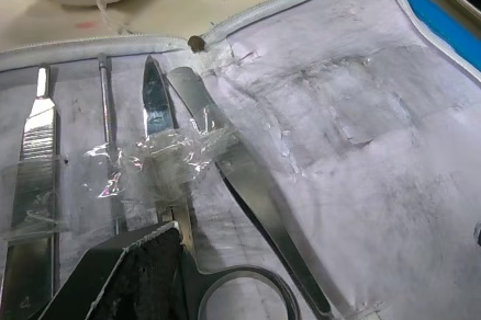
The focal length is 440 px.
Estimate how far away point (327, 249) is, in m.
0.10
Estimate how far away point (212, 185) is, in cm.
11.7
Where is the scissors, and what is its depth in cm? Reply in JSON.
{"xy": [196, 285], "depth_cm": 9.7}
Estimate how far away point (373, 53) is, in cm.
15.1
